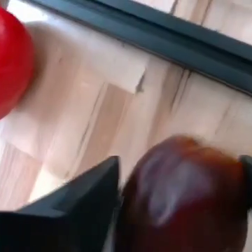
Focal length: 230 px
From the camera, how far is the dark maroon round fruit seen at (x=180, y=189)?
About 8.1 cm
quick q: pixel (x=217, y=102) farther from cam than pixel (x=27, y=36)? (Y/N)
N
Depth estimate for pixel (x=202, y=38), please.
About 11.1 cm
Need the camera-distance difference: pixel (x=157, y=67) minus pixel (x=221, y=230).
About 5.8 cm
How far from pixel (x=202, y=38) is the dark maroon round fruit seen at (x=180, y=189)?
About 7.7 cm
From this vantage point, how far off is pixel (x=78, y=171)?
About 16.8 cm
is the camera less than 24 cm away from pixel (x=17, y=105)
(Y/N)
Y
